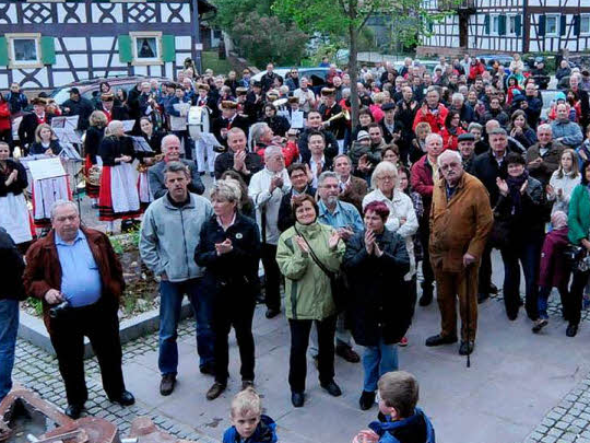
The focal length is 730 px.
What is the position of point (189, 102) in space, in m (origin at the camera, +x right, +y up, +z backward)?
(-2.54, 2.90, -17.77)

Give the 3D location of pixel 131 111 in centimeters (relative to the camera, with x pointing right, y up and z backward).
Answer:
(-330, 226, -1501)

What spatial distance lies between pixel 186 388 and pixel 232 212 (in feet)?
5.67

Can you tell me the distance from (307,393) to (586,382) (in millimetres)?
2514

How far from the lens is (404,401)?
3715mm

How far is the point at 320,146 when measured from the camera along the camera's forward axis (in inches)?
346

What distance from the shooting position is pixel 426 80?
19.6 m

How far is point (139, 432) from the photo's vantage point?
4.89 metres

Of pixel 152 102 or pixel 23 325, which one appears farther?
pixel 152 102

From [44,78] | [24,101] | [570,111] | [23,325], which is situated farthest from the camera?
[44,78]

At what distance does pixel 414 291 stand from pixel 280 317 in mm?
2394

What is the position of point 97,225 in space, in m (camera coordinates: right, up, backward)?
(-3.15, -0.05, -12.08)

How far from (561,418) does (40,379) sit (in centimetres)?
482

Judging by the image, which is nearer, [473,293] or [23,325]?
[473,293]

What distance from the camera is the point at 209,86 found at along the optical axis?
695 inches

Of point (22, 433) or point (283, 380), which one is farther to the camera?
point (283, 380)

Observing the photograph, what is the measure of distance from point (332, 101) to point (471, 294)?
657cm

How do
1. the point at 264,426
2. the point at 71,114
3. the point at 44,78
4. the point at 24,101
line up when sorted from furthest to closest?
the point at 44,78
the point at 24,101
the point at 71,114
the point at 264,426

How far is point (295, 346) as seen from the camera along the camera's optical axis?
20.9 ft

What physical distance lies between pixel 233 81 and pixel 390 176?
14.5 metres

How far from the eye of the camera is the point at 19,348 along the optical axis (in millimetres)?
8159

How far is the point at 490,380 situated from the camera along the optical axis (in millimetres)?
6695

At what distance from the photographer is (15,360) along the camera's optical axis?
309 inches
